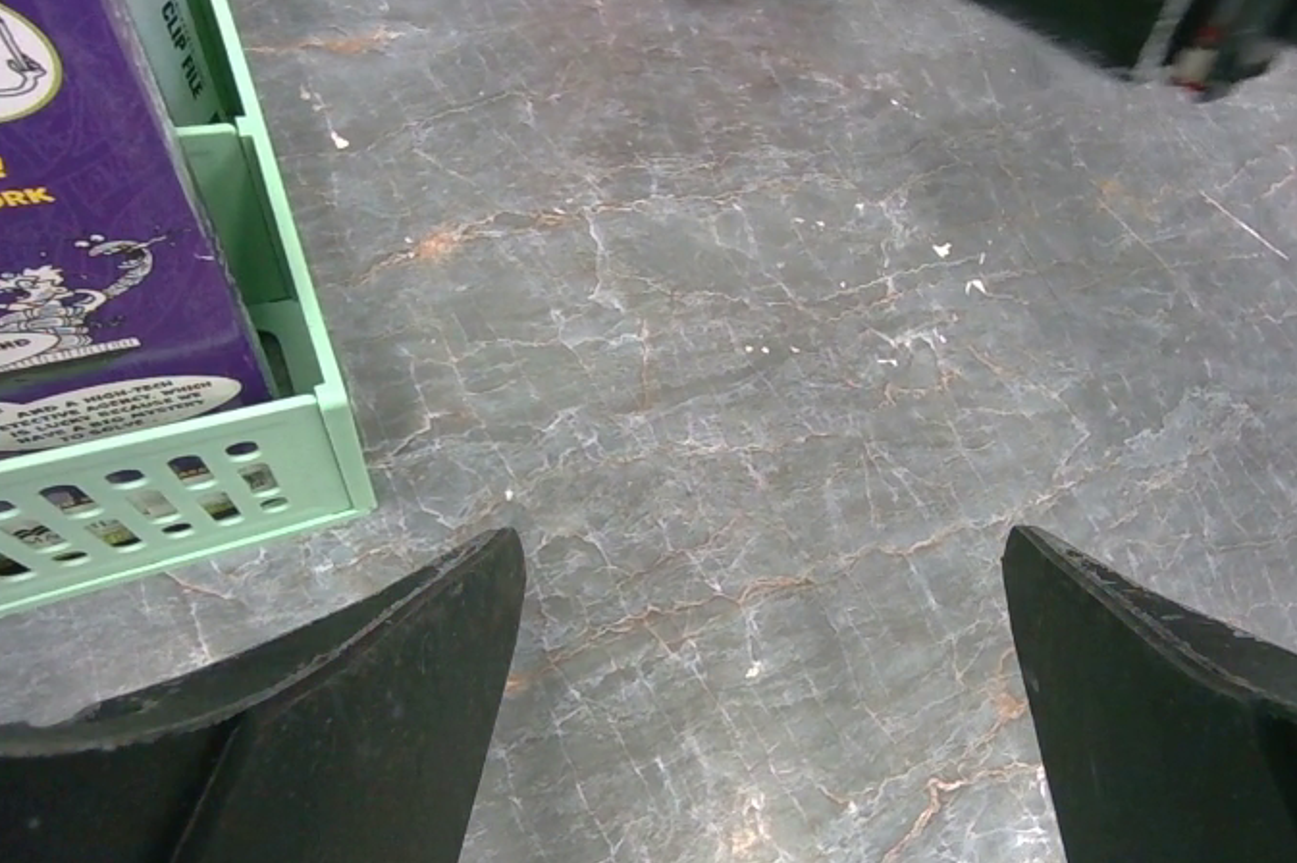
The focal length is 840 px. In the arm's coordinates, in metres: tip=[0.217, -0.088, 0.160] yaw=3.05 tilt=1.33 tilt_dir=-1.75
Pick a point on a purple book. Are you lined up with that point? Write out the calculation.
Purple book: at (99, 345)
Where the gripper would land if lowered straight down: (616, 681)
Offset right in the picture ≈ -0.125 m
Offset up in the picture ≈ 0.040 m
Picture right, in the arm's axes = (cos(yaw), sin(yaw)) = (cos(3.05), sin(3.05)) = (-0.996, 0.091)
Picture up, in the arm's axes = (-sin(yaw), cos(yaw)) = (-0.091, -0.996)
Move = offset right * picture right + offset up * picture up = -0.125 * (-0.996, 0.091) + 0.040 * (-0.091, -0.996) = (0.121, -0.051) m
Target = tip + move = (0.217, -0.088) + (0.121, -0.051) = (0.338, -0.139) m
Distance to move = sqrt(0.121^2 + (-0.051)^2) = 0.131 m
Lined up (within 0.02 m)? 0.131 >= 0.02, so no
